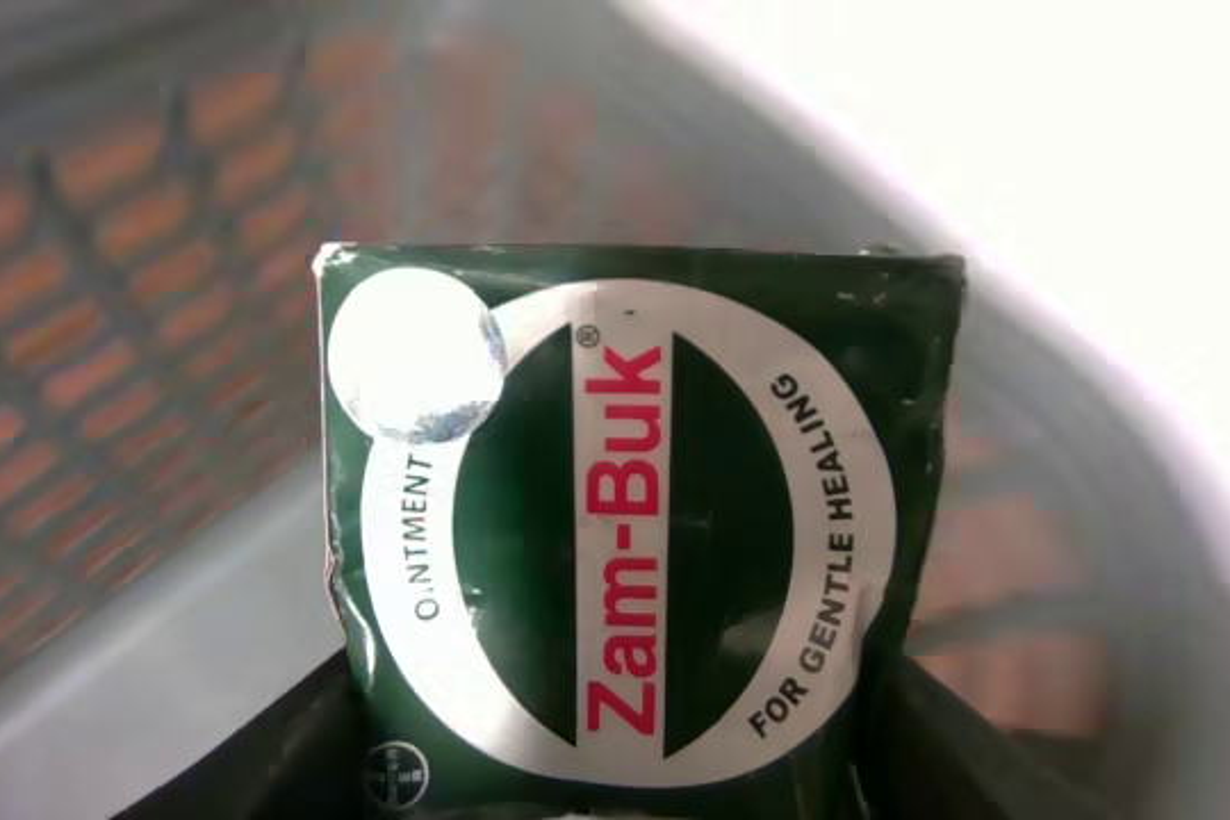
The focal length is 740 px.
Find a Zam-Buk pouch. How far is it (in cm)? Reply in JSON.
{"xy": [634, 502], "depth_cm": 7.7}
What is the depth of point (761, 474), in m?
0.077
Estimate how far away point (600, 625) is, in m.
0.077
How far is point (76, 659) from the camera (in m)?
0.339
